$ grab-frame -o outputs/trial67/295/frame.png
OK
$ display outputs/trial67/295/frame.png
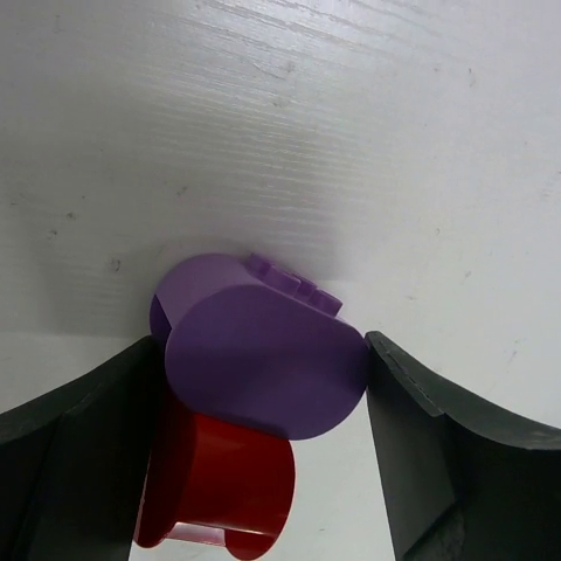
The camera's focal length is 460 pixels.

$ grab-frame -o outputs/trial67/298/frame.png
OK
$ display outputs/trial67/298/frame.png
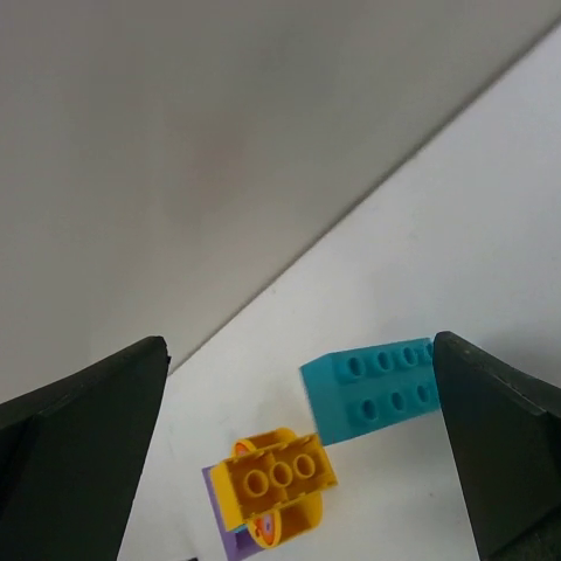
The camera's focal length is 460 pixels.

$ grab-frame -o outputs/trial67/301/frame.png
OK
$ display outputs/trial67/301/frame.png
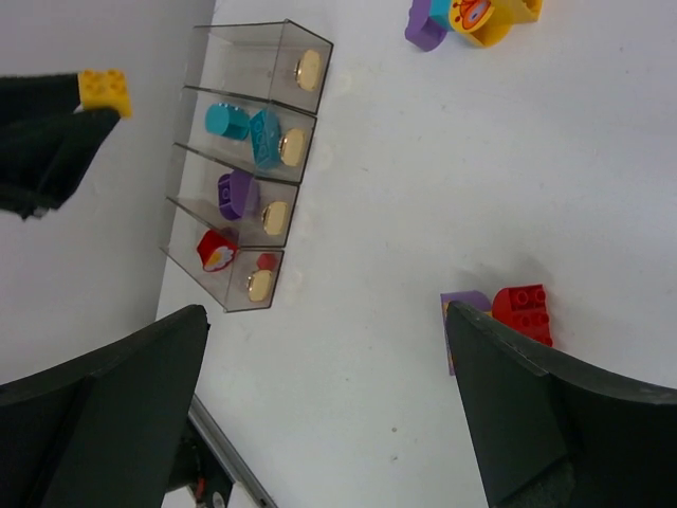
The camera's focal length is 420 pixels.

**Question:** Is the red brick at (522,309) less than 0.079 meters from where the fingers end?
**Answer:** No.

